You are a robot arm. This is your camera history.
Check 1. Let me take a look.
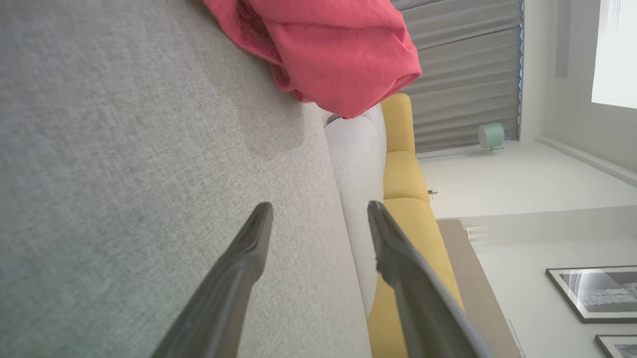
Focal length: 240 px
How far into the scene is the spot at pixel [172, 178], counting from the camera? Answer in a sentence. Seen from the camera, the spot at pixel [172, 178] lies at a depth of 4.5 inches.
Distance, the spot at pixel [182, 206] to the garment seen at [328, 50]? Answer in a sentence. The spot at pixel [182, 206] and the garment seen at [328, 50] sit about 5.4 inches from each other.
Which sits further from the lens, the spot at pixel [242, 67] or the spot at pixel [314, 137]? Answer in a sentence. Between the spot at pixel [314, 137] and the spot at pixel [242, 67], the one lying at greater depth is the spot at pixel [314, 137].
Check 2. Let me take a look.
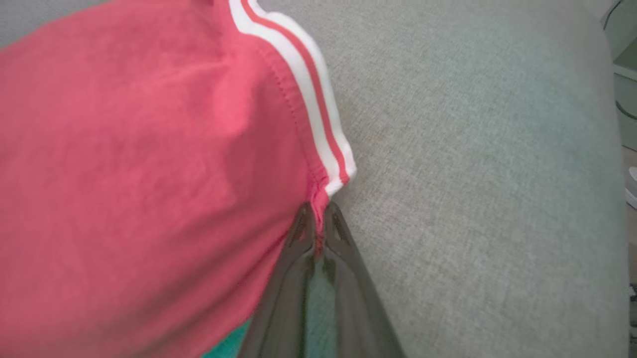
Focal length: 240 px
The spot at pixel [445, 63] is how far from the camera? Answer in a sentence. The spot at pixel [445, 63] is at a depth of 6.1 inches.
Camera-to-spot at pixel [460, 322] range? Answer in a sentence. The z-distance from the camera to the spot at pixel [460, 322] is 3.5 inches.
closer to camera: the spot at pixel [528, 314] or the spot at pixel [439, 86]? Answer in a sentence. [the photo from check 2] Looking at the spot at pixel [528, 314] and the spot at pixel [439, 86], the camera sits closer to the spot at pixel [528, 314].
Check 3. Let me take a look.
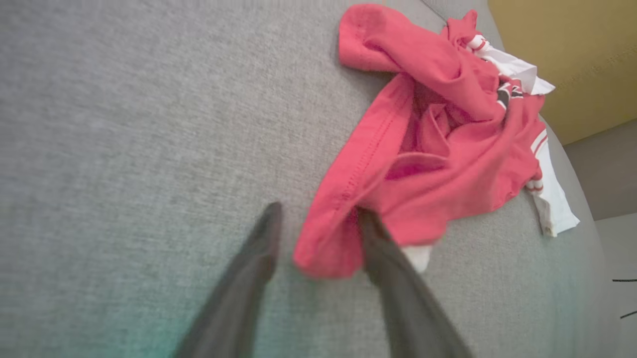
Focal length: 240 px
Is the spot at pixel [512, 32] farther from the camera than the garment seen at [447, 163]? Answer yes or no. Yes
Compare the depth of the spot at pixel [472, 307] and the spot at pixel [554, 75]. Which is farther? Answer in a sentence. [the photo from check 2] For the spot at pixel [472, 307] versus the spot at pixel [554, 75], the deeper object is the spot at pixel [554, 75].
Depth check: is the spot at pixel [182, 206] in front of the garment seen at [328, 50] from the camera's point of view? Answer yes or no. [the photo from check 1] Yes
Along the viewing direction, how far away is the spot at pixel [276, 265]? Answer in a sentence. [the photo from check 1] The distance between the lens and the spot at pixel [276, 265] is 7.6 inches.
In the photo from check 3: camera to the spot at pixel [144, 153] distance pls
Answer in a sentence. The image puts the spot at pixel [144, 153] at a depth of 3.3 inches.
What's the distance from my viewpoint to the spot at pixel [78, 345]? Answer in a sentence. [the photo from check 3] The z-distance from the camera to the spot at pixel [78, 345] is 2.6 inches.
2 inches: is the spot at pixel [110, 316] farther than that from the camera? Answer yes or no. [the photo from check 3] Yes
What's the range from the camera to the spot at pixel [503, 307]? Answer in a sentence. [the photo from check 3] The image puts the spot at pixel [503, 307] at a depth of 7.1 inches.
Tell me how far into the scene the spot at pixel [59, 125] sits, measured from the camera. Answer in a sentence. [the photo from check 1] The estimated depth of the spot at pixel [59, 125] from the camera is 3.0 inches.
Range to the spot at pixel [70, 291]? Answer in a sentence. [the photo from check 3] The spot at pixel [70, 291] lies at roughly 2.6 inches from the camera.
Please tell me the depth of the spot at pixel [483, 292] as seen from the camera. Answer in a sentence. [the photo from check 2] The camera is separated from the spot at pixel [483, 292] by 3.7 inches.
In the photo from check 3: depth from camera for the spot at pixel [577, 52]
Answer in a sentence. The distance from the camera to the spot at pixel [577, 52] is 21.1 inches.
